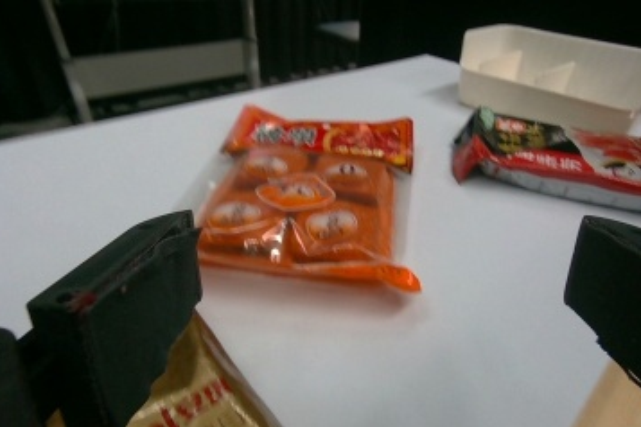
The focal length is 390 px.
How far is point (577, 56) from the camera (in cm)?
53.4
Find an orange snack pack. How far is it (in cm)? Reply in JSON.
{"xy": [379, 140], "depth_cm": 40.4}
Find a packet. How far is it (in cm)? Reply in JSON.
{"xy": [620, 171], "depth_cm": 34.0}
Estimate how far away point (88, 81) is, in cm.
149.4
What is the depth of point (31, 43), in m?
1.666
